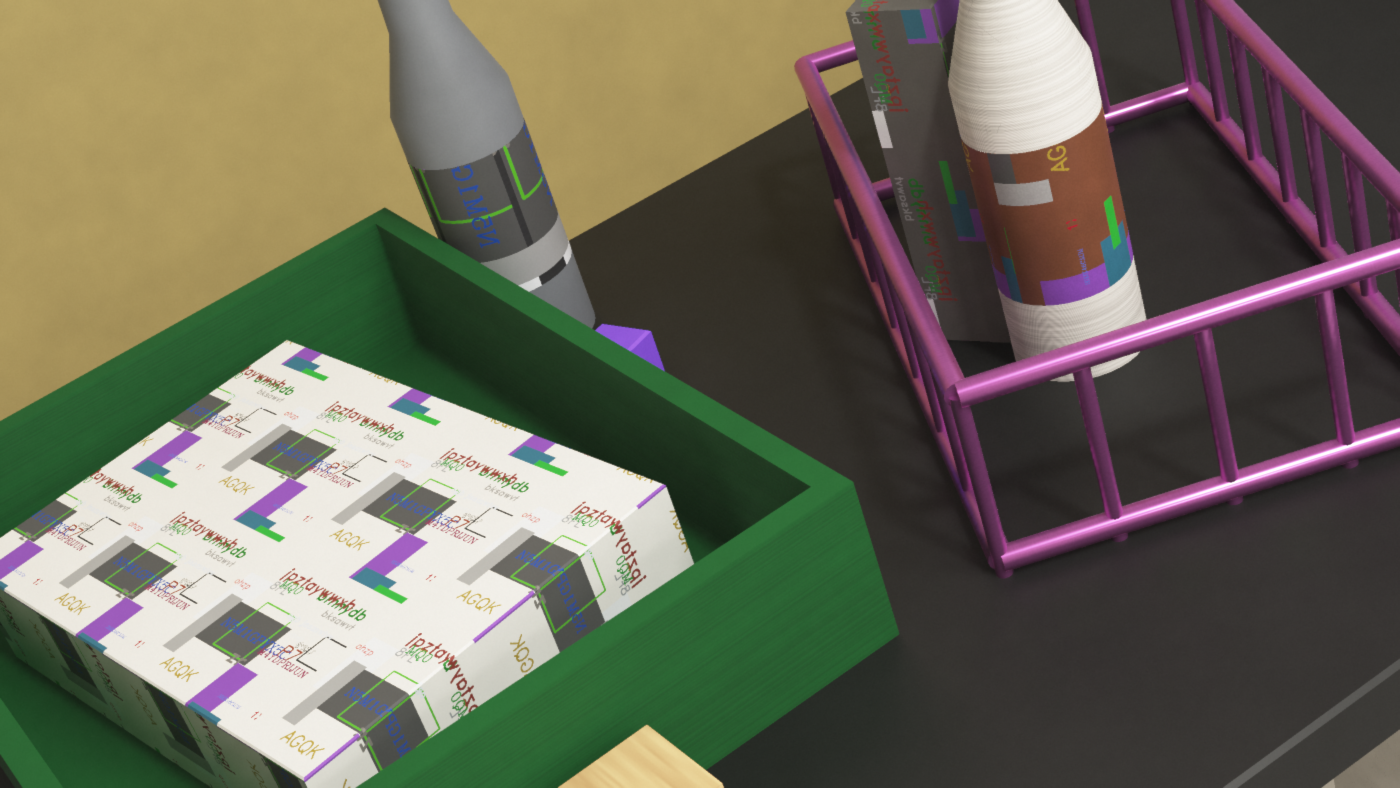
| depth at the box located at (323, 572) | 90.0 centimetres |
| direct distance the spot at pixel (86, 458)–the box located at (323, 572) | 23.0 centimetres |
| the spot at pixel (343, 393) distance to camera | 101.7 centimetres |
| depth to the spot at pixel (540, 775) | 78.4 centimetres |
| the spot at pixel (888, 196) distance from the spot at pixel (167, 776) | 46.7 centimetres |
